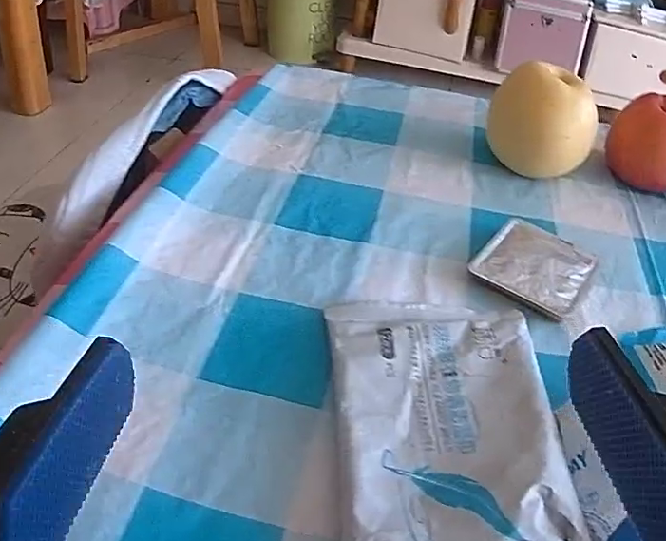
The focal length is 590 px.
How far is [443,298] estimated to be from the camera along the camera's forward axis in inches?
11.75

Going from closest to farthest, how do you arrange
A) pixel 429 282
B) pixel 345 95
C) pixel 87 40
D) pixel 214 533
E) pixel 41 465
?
pixel 41 465, pixel 214 533, pixel 429 282, pixel 345 95, pixel 87 40

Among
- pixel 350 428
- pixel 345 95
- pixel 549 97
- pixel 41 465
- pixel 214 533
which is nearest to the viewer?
pixel 41 465

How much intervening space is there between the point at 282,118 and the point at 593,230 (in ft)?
0.79

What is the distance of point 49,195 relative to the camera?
0.65 metres

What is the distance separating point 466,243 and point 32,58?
4.260 feet

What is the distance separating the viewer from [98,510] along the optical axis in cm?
19.6

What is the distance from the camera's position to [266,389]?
248 millimetres

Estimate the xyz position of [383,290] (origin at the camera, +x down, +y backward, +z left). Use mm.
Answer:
(10, -301, -26)

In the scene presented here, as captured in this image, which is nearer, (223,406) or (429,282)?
(223,406)

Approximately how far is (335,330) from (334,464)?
0.07 metres

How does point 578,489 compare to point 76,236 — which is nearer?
point 578,489

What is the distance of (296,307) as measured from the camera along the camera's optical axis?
287mm

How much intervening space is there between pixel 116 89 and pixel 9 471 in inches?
60.62

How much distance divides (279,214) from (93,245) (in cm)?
11.0

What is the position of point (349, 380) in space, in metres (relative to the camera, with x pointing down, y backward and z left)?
(0.046, -0.241, -0.007)

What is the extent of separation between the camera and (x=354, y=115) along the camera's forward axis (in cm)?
44.5

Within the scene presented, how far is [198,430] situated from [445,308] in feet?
0.44

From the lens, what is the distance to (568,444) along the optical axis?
8.64 inches

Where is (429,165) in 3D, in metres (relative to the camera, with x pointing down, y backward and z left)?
(-0.072, -0.396, -0.067)

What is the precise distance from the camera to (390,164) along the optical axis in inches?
15.45

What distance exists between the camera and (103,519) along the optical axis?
0.19 m

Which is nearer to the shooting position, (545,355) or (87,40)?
(545,355)
